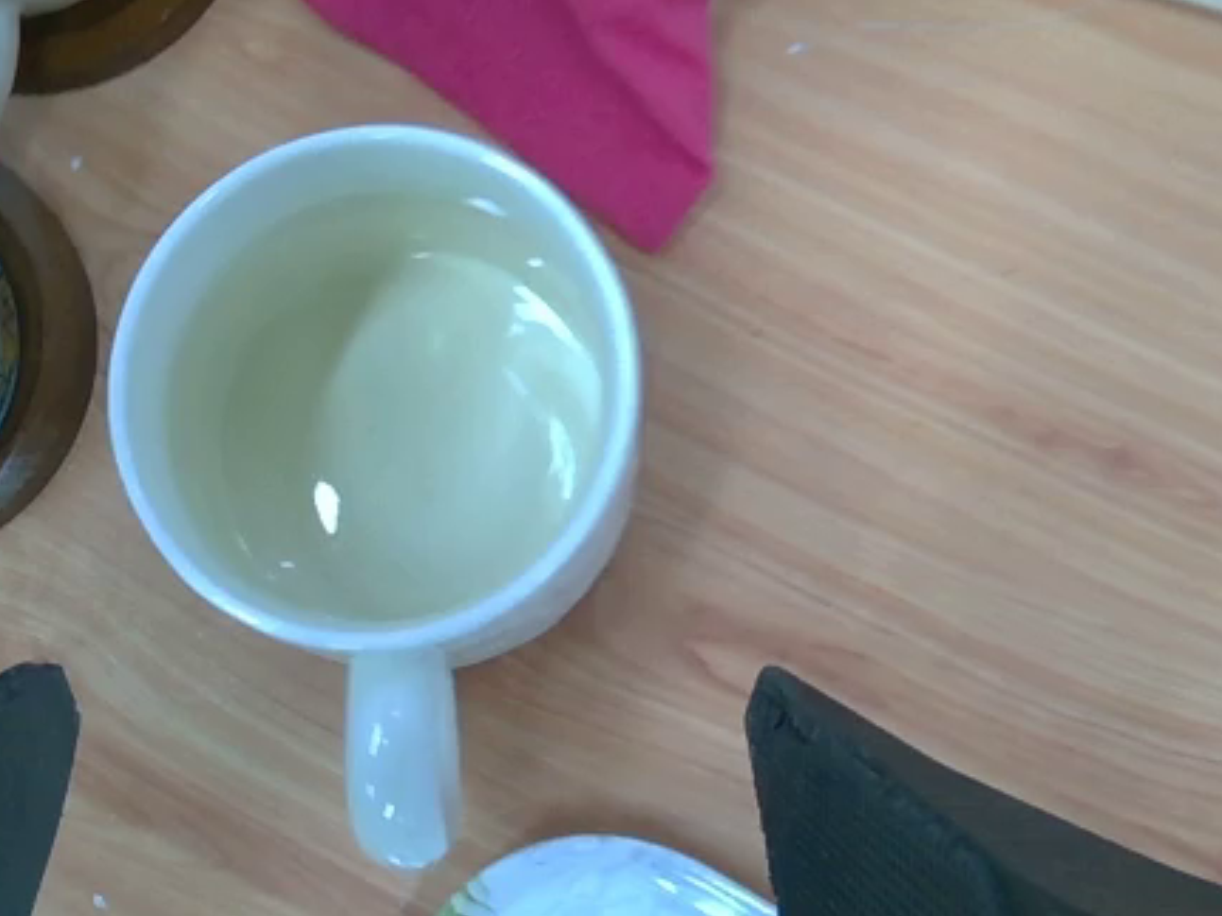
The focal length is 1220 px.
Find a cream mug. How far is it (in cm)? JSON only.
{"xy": [404, 404], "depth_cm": 29.2}
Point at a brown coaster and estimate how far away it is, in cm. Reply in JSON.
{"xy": [21, 404], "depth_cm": 29.4}
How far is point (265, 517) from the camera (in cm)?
27.8
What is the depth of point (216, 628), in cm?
29.8
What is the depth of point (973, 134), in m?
0.296
